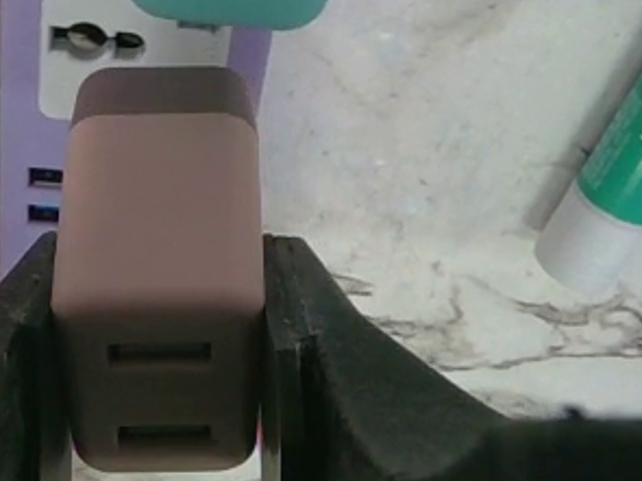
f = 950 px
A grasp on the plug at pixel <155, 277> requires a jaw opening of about 2.5 centimeters.
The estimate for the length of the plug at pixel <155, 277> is 5.5 centimeters.
